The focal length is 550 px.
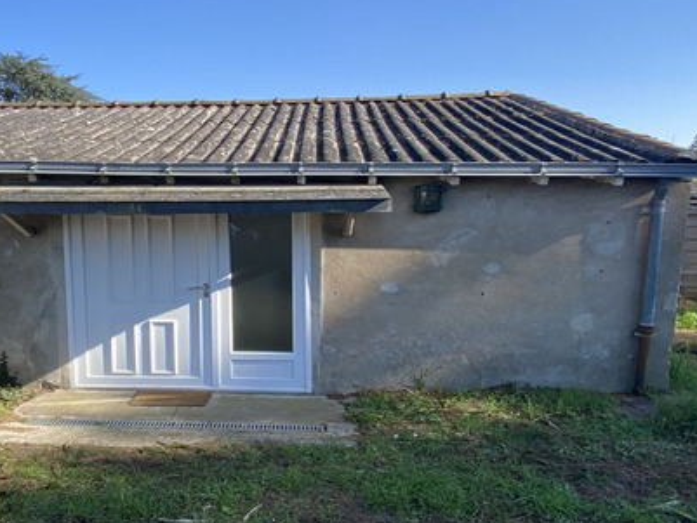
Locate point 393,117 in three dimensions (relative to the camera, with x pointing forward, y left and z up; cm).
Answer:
(850, -61, 217)

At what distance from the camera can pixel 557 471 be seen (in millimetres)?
4770

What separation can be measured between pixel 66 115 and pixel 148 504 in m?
7.25

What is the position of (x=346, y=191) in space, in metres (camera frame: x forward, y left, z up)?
(5.53, 0.05, 0.69)

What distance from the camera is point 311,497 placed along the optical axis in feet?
13.3

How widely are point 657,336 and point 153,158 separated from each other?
5796 millimetres

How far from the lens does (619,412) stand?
6100 millimetres

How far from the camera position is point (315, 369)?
20.7 ft

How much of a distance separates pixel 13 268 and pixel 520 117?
6.97 meters

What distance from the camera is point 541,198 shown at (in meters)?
6.28

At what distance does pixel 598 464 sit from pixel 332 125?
5094 mm

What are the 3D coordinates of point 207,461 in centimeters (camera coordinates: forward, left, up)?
(451, 120, -168)

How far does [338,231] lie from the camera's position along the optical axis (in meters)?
6.15

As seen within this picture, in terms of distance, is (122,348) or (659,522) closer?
(659,522)

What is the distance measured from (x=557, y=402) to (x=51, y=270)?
18.7 ft

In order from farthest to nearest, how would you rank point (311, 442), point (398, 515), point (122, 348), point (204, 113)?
1. point (204, 113)
2. point (122, 348)
3. point (311, 442)
4. point (398, 515)

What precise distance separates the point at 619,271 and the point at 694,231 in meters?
7.26

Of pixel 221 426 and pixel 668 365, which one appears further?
pixel 668 365

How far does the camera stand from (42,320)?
19.5 feet

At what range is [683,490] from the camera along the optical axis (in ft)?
15.2

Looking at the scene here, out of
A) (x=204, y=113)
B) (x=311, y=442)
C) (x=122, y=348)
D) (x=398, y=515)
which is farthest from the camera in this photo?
(x=204, y=113)

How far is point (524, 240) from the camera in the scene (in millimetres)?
6332
